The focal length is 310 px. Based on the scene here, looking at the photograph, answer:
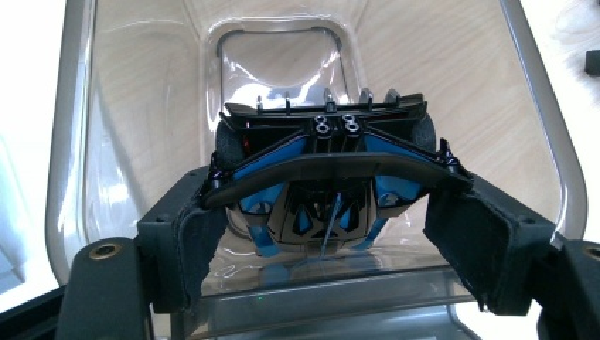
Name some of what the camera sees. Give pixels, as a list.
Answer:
- clear plastic bin (142,106)

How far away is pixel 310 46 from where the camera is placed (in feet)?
0.844

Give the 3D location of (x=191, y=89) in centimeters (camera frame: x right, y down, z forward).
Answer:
(-8.5, -6.3, 23.9)

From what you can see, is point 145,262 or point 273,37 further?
point 273,37

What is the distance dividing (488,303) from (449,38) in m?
0.266

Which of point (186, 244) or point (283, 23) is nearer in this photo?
point (186, 244)

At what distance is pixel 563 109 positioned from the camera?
10.32 inches

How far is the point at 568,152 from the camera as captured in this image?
9.84 inches

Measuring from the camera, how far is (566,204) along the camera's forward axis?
236mm

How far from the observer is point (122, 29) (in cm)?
25.0

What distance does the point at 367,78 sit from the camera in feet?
0.836

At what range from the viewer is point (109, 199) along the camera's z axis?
21.1 centimetres

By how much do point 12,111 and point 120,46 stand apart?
91 millimetres

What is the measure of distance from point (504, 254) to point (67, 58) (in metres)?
0.300

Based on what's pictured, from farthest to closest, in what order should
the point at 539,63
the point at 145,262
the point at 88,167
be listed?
the point at 539,63, the point at 88,167, the point at 145,262

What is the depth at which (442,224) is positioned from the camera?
0.297 feet

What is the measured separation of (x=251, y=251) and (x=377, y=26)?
0.219 m

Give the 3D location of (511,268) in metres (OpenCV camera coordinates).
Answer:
(0.047, 0.022, 0.068)
